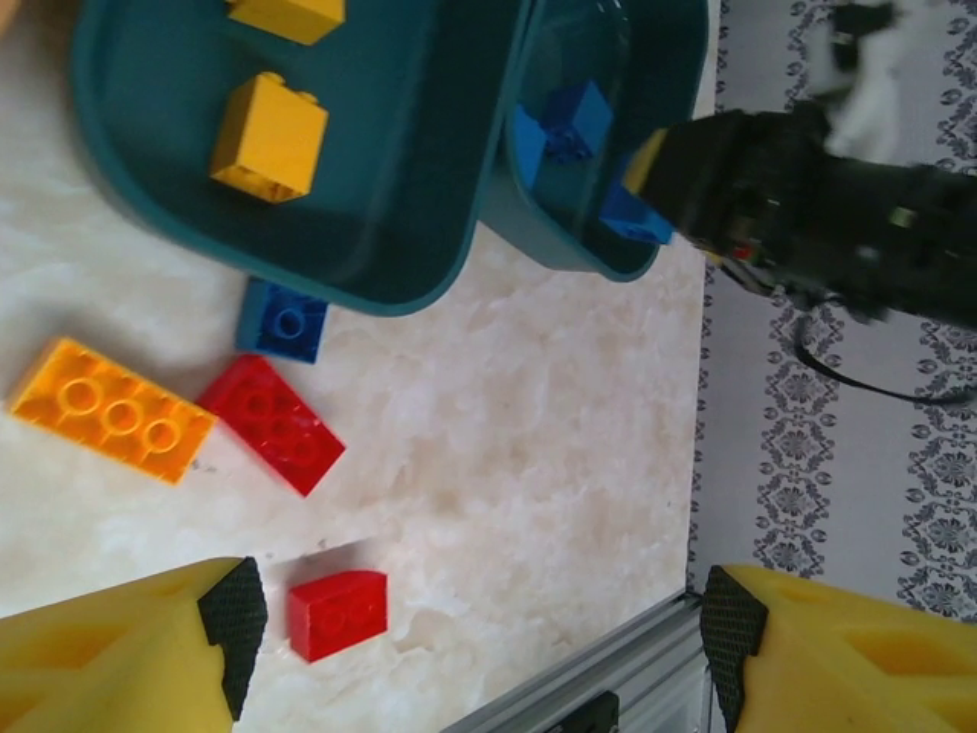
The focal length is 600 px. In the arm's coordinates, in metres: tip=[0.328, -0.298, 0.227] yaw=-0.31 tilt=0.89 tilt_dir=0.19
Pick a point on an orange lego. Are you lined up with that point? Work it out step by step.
Orange lego: at (77, 393)
Going straight down, the gripper lands at: (112, 435)
Error right in the image: about -0.011 m
Error up in the image: about 0.017 m
Image right, in the arm's axes = (cos(yaw), sin(yaw)) = (cos(-0.31), sin(-0.31)) = (0.952, -0.305)
Image up, in the arm's axes = (-sin(yaw), cos(yaw)) = (0.305, 0.952)
Move = error right * image right + error up * image up = -0.011 * (0.952, -0.305) + 0.017 * (0.305, 0.952) = (-0.005, 0.020) m
Goal = tip + move = (0.328, -0.298) + (-0.005, 0.020) = (0.323, -0.278) m
Length of the move = sqrt((-0.005)^2 + 0.020^2) = 0.021 m
Lined up (within 0.02 m)? 0.021 >= 0.02, so no
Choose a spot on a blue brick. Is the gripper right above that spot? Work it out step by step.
Blue brick: at (530, 138)
Going straight down, the gripper lands at: (112, 435)
Error right in the image: about 0.218 m
Error up in the image: about 0.152 m
Image right, in the arm's axes = (cos(yaw), sin(yaw)) = (cos(-0.31), sin(-0.31)) = (0.952, -0.305)
Image up, in the arm's axes = (-sin(yaw), cos(yaw)) = (0.305, 0.952)
Move = error right * image right + error up * image up = 0.218 * (0.952, -0.305) + 0.152 * (0.305, 0.952) = (0.254, 0.078) m
Goal = tip + move = (0.328, -0.298) + (0.254, 0.078) = (0.582, -0.220) m
Length of the move = sqrt(0.254^2 + 0.078^2) = 0.266 m
Lined up (within 0.02 m)? 0.266 >= 0.02, so no
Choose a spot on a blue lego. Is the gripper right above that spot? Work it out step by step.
Blue lego: at (283, 321)
Going straight down, the gripper lands at: (112, 435)
Error right in the image: about 0.073 m
Error up in the image: about 0.043 m
Image right, in the arm's axes = (cos(yaw), sin(yaw)) = (cos(-0.31), sin(-0.31)) = (0.952, -0.305)
Image up, in the arm's axes = (-sin(yaw), cos(yaw)) = (0.305, 0.952)
Move = error right * image right + error up * image up = 0.073 * (0.952, -0.305) + 0.043 * (0.305, 0.952) = (0.083, 0.019) m
Goal = tip + move = (0.328, -0.298) + (0.083, 0.019) = (0.411, -0.279) m
Length of the move = sqrt(0.083^2 + 0.019^2) = 0.085 m
Lined up (within 0.02 m)? 0.085 >= 0.02, so no
